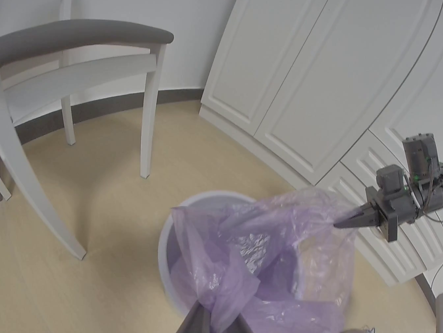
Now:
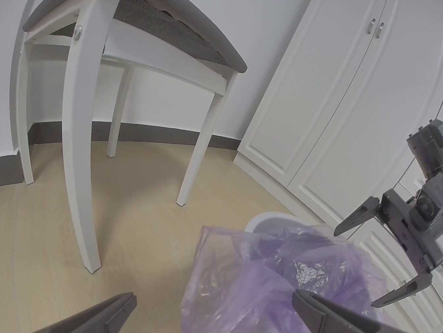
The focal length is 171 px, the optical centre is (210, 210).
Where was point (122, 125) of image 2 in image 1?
[74, 109]
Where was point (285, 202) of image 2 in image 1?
[253, 150]
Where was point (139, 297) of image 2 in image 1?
[121, 269]
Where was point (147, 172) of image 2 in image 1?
[109, 149]
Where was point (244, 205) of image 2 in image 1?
[210, 162]
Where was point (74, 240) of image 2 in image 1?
[60, 236]
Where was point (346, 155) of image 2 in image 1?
[310, 101]
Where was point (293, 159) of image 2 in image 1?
[256, 107]
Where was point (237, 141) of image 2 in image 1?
[200, 91]
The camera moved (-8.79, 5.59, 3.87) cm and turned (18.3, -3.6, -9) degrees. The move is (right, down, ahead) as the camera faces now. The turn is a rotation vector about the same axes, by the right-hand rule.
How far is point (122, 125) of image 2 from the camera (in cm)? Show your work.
In image 1: (74, 109)
Lens distortion: too large to triangulate
Estimated depth ≈ 70.4 cm
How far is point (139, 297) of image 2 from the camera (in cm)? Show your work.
In image 1: (121, 269)
Lens distortion: too large to triangulate
Estimated depth ≈ 29.9 cm
